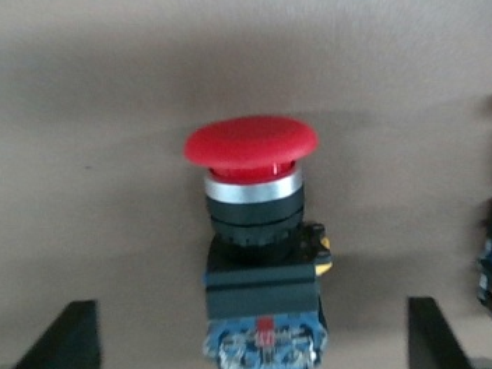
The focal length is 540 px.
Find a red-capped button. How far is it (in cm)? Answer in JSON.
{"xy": [255, 148], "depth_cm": 15.0}
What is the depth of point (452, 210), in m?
0.182
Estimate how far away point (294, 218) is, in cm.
15.9
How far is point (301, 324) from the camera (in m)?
0.159
